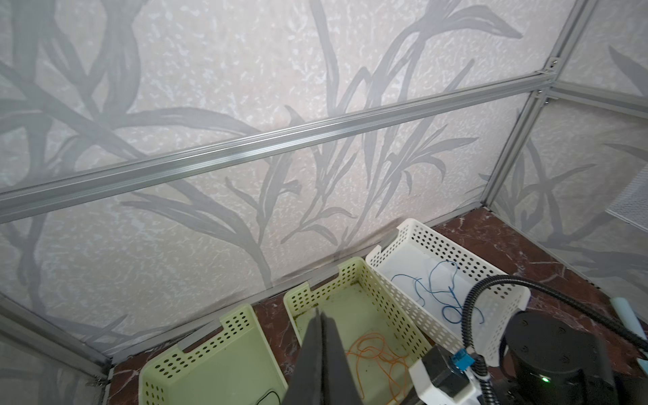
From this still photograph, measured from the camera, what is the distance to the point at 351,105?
43.5 cm

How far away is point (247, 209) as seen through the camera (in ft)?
1.526

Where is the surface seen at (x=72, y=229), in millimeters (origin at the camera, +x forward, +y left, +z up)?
(350, 386, -41)

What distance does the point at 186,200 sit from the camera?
1.318ft

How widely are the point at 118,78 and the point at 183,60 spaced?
78mm

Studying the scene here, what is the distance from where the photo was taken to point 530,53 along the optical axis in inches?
21.59

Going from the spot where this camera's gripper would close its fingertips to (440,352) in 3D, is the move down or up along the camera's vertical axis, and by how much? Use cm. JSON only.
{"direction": "down", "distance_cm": 9.9}

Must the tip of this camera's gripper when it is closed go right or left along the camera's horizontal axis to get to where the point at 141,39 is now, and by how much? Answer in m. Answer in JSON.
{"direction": "left", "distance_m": 0.216}

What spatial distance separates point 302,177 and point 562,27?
0.704 metres

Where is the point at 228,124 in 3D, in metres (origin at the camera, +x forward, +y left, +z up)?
(0.363, 0.151, 0.116)

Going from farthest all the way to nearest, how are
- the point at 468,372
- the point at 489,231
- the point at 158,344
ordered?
1. the point at 489,231
2. the point at 158,344
3. the point at 468,372

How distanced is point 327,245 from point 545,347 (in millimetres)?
464

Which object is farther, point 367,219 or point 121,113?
point 367,219

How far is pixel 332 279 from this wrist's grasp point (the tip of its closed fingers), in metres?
0.478

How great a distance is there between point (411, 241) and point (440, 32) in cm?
48.2

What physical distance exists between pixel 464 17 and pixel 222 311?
79.4 centimetres

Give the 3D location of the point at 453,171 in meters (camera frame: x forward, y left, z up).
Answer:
(0.690, -0.396, 0.086)

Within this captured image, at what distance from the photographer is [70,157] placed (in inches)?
11.92

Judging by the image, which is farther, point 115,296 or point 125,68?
point 115,296

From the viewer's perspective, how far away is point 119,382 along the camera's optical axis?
1.524 feet

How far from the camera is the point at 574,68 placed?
557mm

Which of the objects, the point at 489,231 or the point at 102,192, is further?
the point at 489,231

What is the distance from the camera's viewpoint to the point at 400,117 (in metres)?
0.447

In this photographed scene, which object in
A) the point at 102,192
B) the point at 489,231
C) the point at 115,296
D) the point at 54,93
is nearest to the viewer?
the point at 54,93

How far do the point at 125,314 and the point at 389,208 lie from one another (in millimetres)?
670

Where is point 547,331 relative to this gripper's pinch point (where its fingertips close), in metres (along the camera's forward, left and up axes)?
(0.134, -0.227, -0.072)

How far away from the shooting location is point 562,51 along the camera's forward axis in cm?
55.4
